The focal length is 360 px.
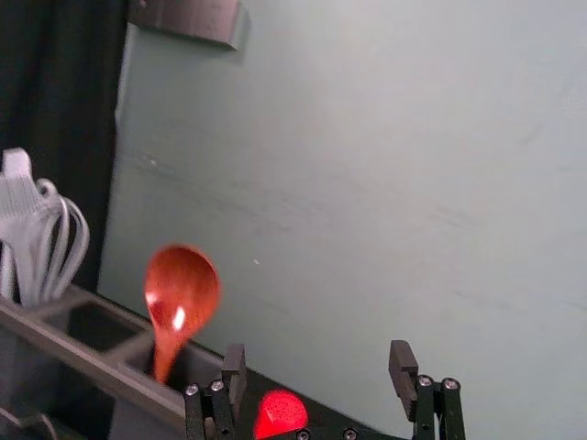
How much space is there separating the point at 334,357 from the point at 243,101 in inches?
23.64

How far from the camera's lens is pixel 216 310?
2.879ft

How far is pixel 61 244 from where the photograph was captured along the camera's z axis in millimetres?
289

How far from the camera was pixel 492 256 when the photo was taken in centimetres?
67.9

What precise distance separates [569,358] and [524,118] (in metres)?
0.450

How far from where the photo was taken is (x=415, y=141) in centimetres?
69.1

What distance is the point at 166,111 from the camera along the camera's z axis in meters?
0.845

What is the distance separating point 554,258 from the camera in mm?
648

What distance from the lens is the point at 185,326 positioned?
0.269 metres

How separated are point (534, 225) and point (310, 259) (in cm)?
43.0

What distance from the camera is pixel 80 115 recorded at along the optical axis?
82.2 centimetres

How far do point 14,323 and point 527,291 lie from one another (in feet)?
2.502

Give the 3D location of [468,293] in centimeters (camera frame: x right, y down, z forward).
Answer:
(34.2, 14.2, 70.2)

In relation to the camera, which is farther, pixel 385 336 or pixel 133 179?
pixel 133 179

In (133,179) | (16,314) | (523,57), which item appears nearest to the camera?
(16,314)

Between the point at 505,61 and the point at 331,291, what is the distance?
0.541 metres

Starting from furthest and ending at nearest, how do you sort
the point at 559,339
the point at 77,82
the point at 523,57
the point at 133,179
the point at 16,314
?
the point at 133,179, the point at 77,82, the point at 559,339, the point at 523,57, the point at 16,314

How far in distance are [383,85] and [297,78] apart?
0.175 meters

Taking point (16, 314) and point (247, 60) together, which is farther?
point (247, 60)

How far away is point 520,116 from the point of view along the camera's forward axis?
0.631m

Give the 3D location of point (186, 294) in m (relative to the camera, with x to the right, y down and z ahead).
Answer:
(-0.080, 0.056, 0.273)

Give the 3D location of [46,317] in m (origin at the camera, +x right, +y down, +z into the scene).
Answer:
(-0.180, 0.071, 0.261)
